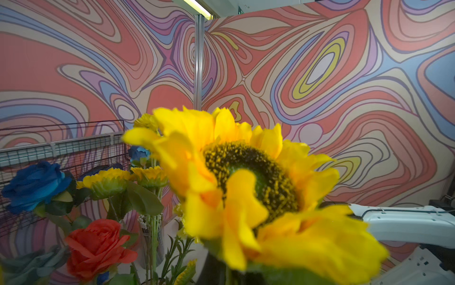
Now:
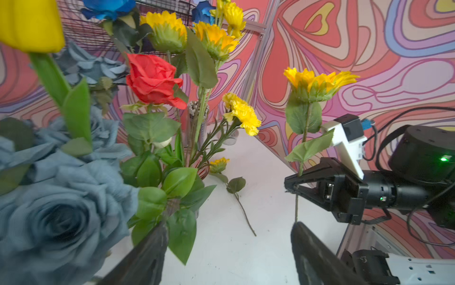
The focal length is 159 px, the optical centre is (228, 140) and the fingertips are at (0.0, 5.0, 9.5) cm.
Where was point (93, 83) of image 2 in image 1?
out of view
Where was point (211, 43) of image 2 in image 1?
[150, 180]
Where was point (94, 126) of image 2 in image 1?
out of view
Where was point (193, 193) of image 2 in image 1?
out of view
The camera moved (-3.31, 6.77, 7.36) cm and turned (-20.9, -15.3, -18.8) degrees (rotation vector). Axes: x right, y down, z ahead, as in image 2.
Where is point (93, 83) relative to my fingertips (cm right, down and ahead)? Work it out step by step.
Same point in image 1: out of view, so can't triangulate
Depth ≈ 18.7 cm
Right of the camera ≈ -16.0 cm
Down from the camera ≈ -6.2 cm
From the fingertips = (right, down, depth) - fingertips = (-16.0, -6.2, 18.7) - (0.0, 5.0, 9.5) = (-16.0, -11.2, 9.2) cm
Between the fingers? no
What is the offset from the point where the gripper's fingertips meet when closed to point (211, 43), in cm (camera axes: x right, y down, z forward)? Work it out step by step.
Same point in image 1: (150, 180)
Lens distortion: small, but non-square pixels can throw off triangulation
Depth ≈ 26.8 cm
Right of the camera ≈ -2.9 cm
Down from the camera ≈ -15.3 cm
From the fingertips = (right, down, depth) - fingertips = (-2.9, -15.3, 26.8) - (0.0, 5.0, 9.5) = (-2.9, -20.3, 17.3) cm
Between the fingers? no
